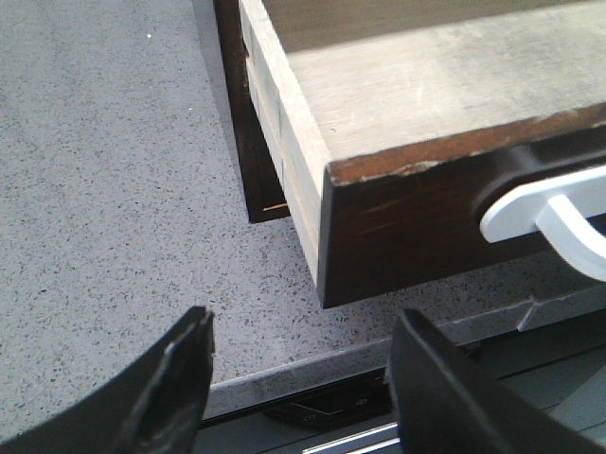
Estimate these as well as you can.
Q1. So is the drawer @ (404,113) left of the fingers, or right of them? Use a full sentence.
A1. With the gripper as reference, the drawer @ (404,113) sits to the right.

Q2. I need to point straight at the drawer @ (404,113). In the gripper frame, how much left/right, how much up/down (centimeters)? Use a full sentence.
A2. To line the gripper up with the drawer @ (404,113) in its own frame, it should move 6 cm to the right and 3 cm up.

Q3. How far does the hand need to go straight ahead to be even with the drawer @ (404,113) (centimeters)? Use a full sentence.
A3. The along-axis distance from the fingertips to the drawer @ (404,113) works out to 17 cm.

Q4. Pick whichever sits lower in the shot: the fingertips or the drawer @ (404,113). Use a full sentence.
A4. In the shot, the fingertips appear lower than the drawer @ (404,113).

